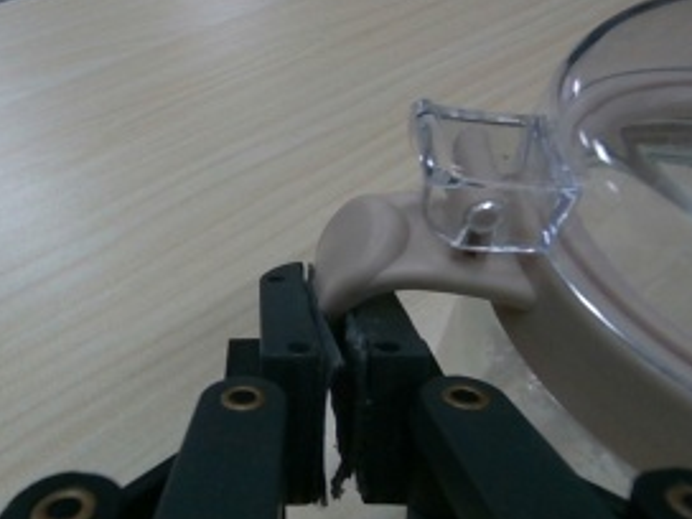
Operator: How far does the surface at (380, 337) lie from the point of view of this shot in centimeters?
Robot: 8.5 centimeters
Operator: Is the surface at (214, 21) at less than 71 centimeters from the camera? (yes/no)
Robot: Yes
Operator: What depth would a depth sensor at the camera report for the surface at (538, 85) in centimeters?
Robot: 27.6 centimeters
